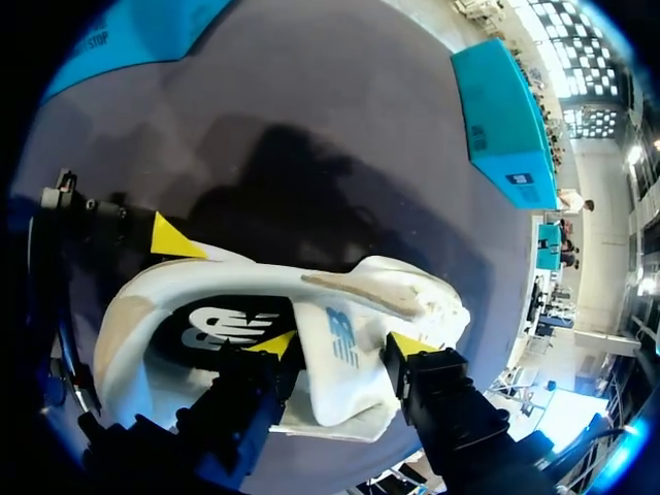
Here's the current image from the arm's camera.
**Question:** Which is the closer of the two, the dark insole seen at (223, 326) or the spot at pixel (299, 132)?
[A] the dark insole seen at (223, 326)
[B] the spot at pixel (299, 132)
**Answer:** A

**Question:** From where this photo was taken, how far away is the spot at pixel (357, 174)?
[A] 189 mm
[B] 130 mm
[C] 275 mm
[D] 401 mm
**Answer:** A

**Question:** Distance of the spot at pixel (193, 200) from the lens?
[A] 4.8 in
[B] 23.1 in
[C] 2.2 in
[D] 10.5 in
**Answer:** A

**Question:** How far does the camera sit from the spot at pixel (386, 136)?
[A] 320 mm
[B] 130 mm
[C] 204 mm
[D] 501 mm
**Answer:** C

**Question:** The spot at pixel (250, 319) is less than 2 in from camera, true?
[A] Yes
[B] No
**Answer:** B

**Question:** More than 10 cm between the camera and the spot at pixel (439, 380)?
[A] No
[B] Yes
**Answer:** A

